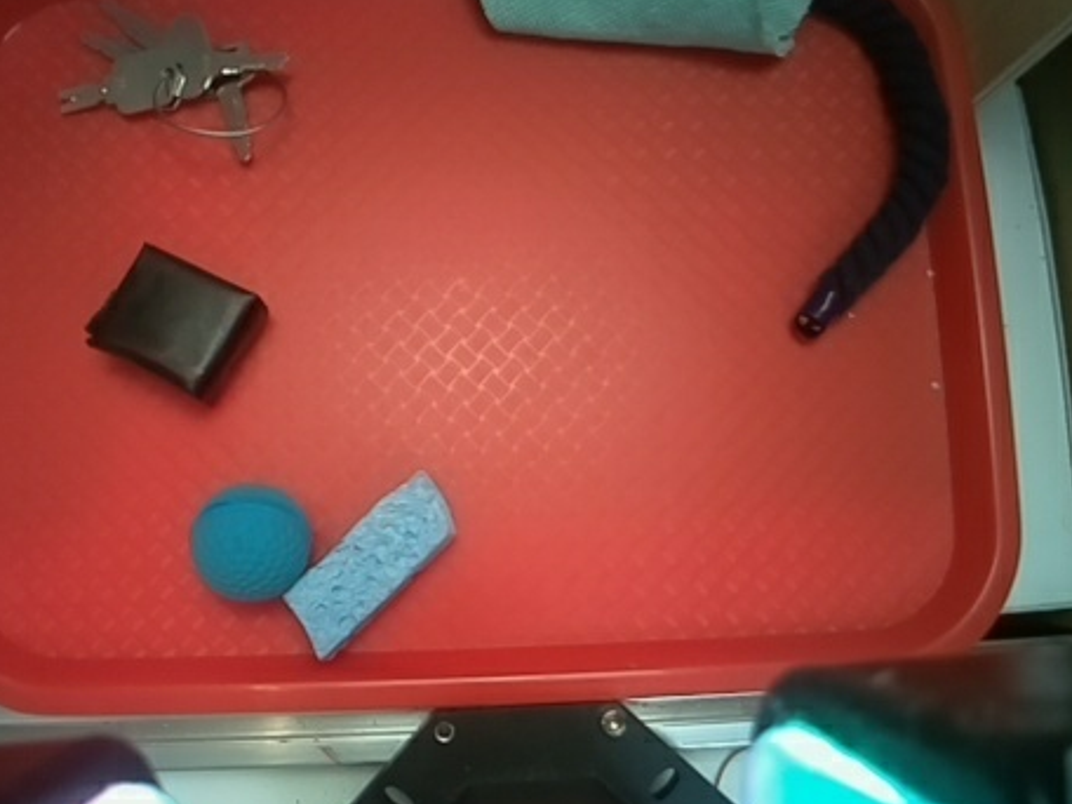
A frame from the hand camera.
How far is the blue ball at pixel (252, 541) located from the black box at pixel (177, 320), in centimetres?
That's roughly 7.9 centimetres.
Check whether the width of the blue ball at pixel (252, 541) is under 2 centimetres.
No
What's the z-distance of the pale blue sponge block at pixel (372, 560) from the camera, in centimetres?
The pale blue sponge block at pixel (372, 560) sits about 26.1 centimetres away.
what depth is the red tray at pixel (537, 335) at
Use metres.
Looks like 0.286 metres.
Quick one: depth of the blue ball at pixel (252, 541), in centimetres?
It's 26.2 centimetres away.
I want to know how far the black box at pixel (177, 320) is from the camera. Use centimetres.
It's 25.8 centimetres away.
